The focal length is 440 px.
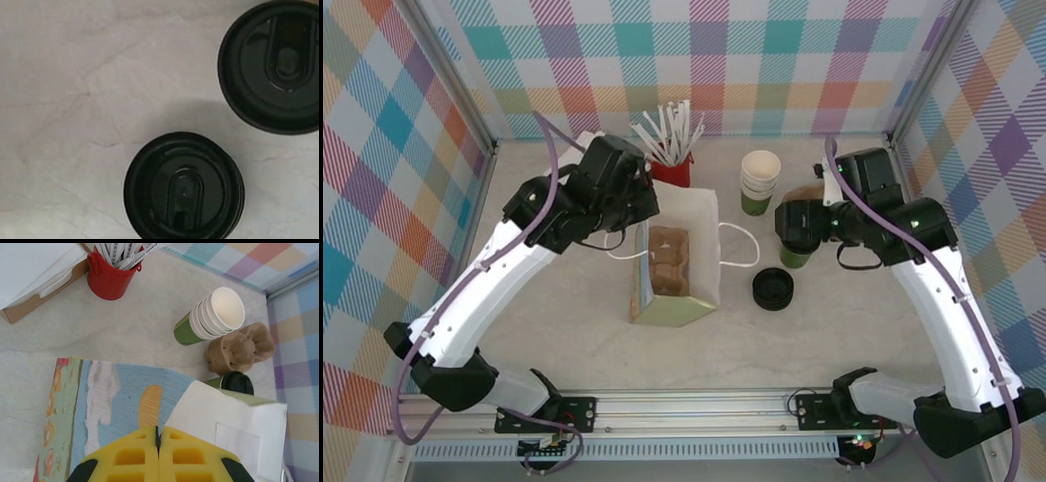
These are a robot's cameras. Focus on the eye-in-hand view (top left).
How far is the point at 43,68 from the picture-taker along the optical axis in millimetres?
428

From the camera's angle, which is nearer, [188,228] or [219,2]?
[188,228]

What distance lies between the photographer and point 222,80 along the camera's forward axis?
28.7cm

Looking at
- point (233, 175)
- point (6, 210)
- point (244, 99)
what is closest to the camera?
point (244, 99)

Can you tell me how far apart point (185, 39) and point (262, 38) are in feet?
0.460

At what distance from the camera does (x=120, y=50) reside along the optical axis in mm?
417

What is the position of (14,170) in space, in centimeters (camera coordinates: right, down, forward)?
(-13.9, 4.9, 42.3)

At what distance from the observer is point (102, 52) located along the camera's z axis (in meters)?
0.419

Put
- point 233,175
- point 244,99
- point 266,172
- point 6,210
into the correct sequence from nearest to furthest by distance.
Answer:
point 244,99
point 233,175
point 266,172
point 6,210

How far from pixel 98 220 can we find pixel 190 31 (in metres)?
0.193

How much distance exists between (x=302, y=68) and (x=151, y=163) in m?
0.144

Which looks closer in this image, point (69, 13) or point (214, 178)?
point (214, 178)

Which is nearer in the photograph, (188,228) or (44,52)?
(188,228)

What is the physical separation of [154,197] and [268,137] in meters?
0.112

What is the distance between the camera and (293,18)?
0.891 ft

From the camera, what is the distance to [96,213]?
40.6 cm

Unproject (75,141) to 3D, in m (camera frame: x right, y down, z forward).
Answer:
(-0.079, 0.020, 0.416)

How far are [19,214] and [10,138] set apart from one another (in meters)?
0.073

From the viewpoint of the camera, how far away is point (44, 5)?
1.428 ft

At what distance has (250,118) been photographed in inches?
11.09

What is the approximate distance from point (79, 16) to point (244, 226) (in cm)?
24.9

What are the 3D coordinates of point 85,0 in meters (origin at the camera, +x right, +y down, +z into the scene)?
(-0.075, -0.120, 0.428)

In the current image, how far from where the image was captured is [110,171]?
40.7cm
